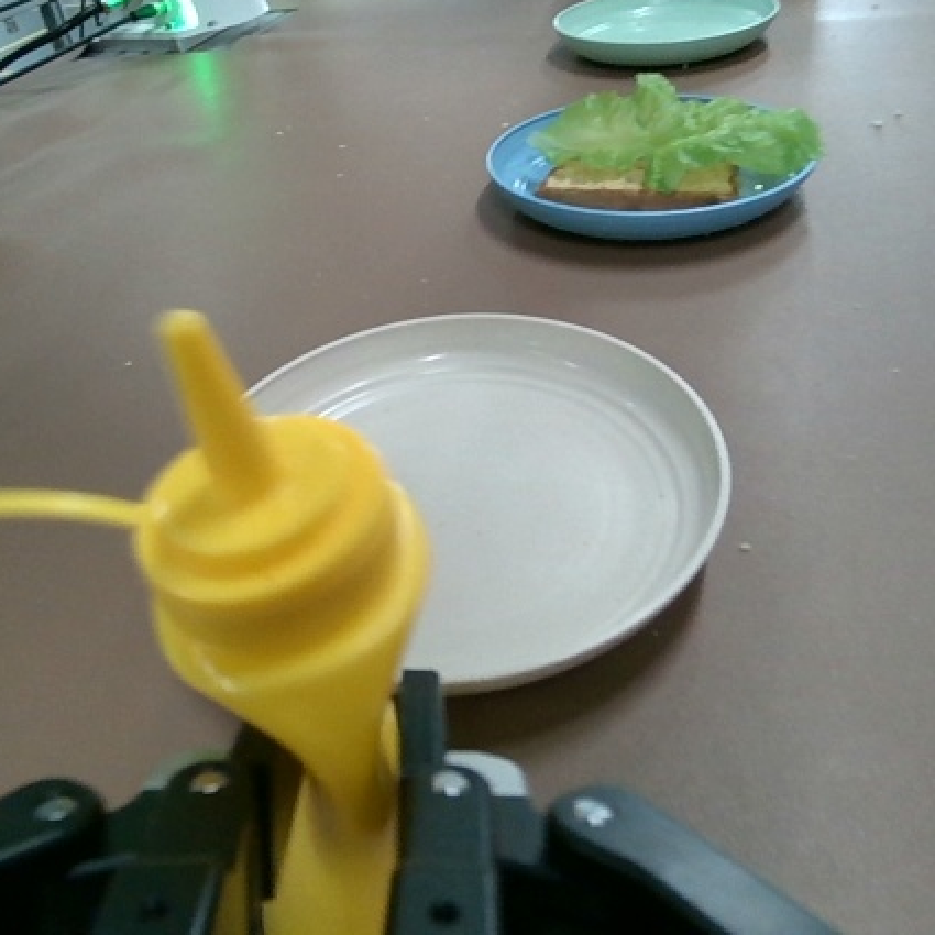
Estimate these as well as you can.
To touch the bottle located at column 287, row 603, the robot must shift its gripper 0.6 cm left, 3.9 cm up and 4.5 cm back.
